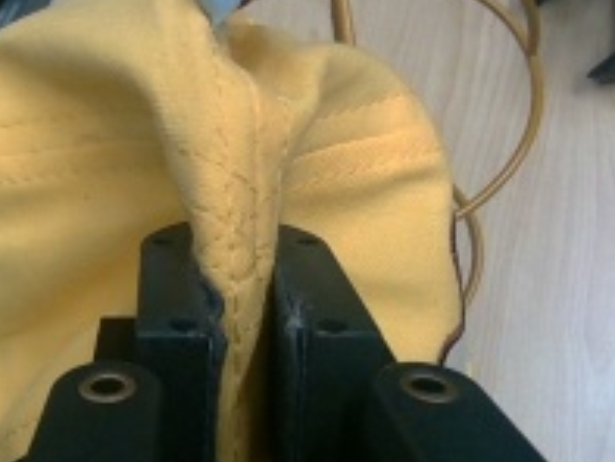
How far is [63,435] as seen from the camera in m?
0.061

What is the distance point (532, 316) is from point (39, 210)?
37.3 centimetres

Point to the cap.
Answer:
[129,151]

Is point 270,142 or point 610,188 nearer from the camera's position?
point 270,142

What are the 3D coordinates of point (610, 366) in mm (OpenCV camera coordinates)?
(172, 80, 433)

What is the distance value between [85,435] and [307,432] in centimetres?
2.9

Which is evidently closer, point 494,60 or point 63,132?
point 63,132

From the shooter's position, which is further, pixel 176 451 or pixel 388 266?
pixel 388 266

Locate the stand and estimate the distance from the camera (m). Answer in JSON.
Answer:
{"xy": [469, 57], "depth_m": 0.543}

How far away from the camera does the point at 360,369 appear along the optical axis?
81 millimetres

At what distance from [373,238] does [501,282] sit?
13.10 inches

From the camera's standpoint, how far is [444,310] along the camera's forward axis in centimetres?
15.0

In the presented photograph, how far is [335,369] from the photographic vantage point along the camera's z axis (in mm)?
81

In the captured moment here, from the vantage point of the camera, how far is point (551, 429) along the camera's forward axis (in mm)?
419

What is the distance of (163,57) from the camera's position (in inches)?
3.78

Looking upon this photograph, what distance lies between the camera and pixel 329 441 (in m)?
0.082

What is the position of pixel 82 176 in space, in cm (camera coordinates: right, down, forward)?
(-4.5, -1.1, 13.1)

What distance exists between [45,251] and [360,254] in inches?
2.61

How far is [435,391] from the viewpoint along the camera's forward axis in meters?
0.077
